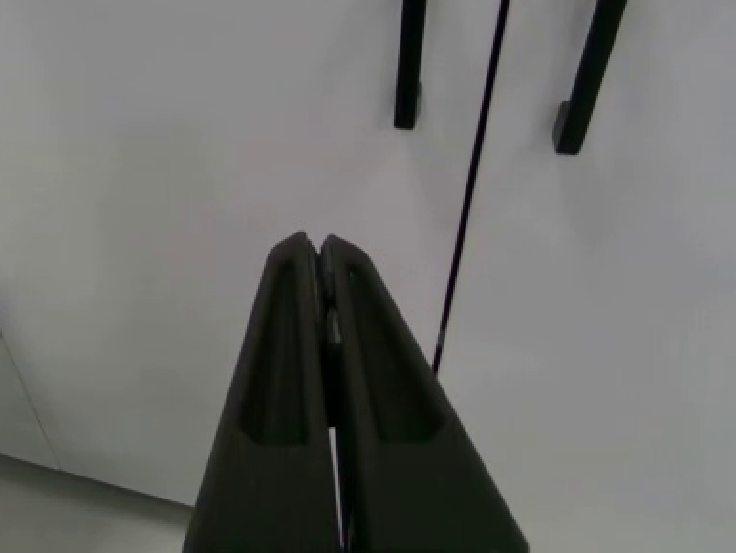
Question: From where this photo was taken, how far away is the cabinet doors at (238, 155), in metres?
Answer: 0.375 metres

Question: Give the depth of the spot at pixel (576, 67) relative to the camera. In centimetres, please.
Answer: 31.8 centimetres

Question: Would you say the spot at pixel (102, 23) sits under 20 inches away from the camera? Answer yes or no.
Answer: yes

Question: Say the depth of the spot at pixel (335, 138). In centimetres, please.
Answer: 35.8 centimetres

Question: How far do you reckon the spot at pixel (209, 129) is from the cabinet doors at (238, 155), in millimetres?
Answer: 24 millimetres

